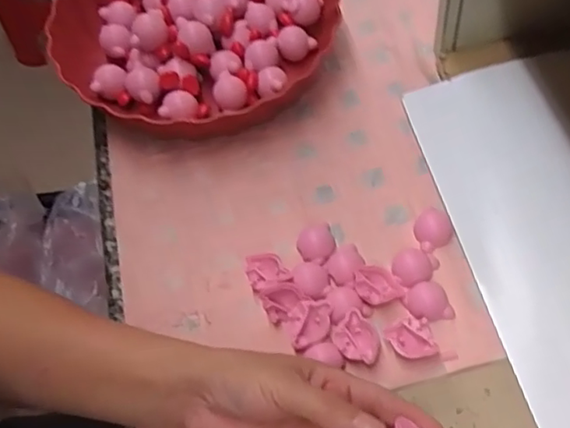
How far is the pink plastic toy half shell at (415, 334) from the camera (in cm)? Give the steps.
Edge pixels: (406, 315), (432, 357)
Actual span ~ 3.4 cm
Apparent span = sqrt((432 - 406)**2 + (357 - 315)**2) = 49 px
Focal length ~ 570 px
Depth = focal length * actual span / apparent span = 570 * 3.4 / 49 = 39.6 cm
